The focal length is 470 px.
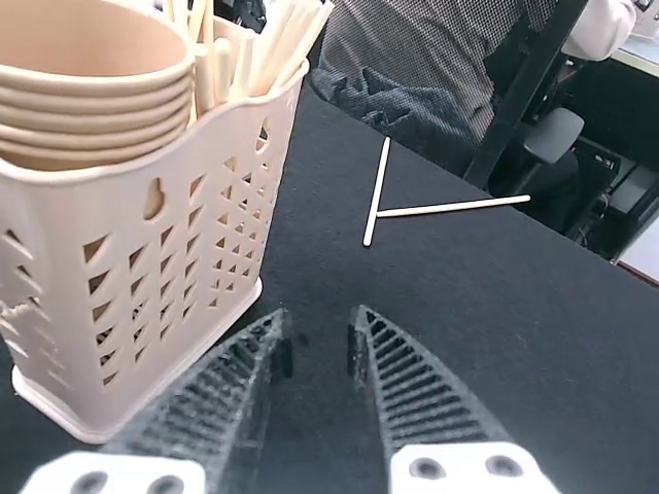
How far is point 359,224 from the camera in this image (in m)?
0.40

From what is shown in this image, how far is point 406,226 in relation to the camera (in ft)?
1.34

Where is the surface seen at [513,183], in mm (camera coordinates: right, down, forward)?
(368, -111, 914)

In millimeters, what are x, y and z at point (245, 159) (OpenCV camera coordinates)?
(-34, -35, 203)

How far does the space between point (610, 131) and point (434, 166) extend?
1326mm

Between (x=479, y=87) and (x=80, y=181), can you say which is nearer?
(x=80, y=181)

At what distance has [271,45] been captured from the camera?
0.634 ft

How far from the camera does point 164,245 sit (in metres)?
0.18

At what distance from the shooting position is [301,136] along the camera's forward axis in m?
0.48

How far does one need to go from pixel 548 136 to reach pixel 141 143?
2.918ft

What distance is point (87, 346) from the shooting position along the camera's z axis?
0.581ft

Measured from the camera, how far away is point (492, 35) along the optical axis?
2.250 feet

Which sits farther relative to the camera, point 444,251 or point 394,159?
point 394,159

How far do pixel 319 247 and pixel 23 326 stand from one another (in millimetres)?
217

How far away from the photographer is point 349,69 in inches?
33.19

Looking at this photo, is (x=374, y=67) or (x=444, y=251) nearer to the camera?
(x=444, y=251)

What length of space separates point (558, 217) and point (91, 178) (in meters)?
1.19

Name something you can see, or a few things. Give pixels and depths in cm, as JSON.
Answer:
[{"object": "basket", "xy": [155, 237], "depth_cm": 17.0}]
